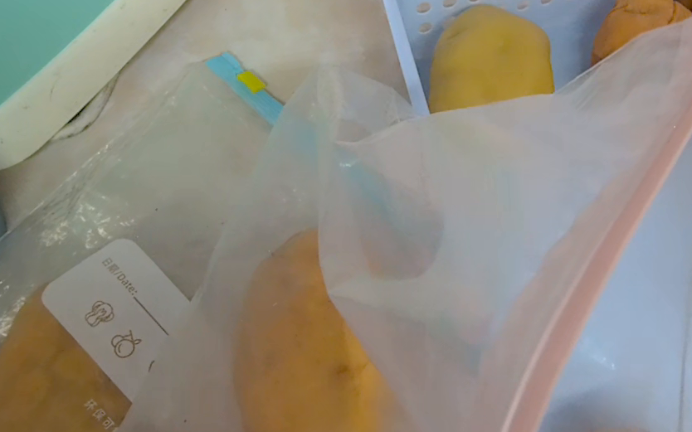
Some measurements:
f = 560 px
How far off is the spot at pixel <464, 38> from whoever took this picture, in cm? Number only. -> 27.8
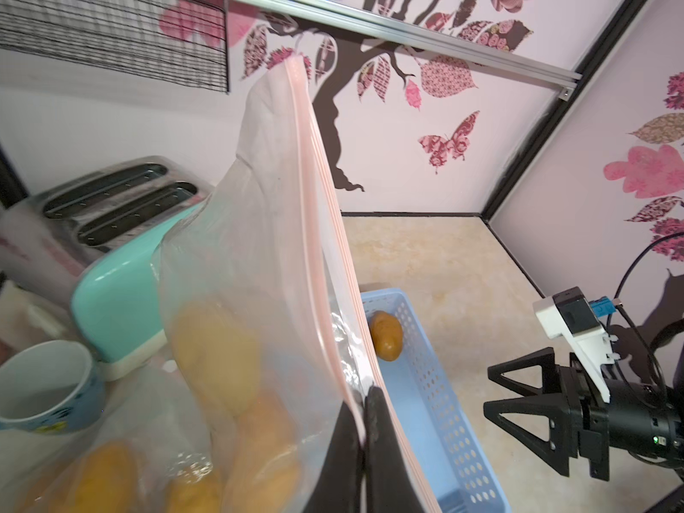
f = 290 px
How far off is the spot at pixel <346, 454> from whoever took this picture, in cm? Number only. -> 7.0
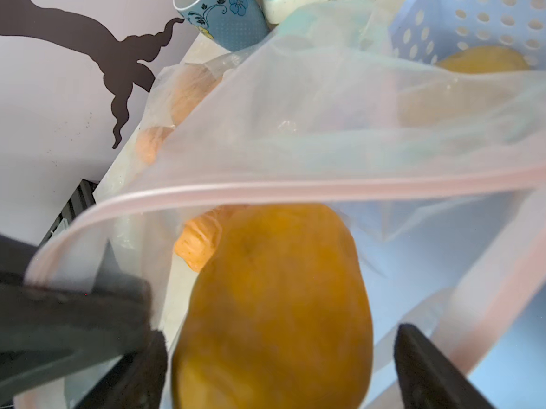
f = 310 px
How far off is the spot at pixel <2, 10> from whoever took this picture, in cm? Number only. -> 40.1
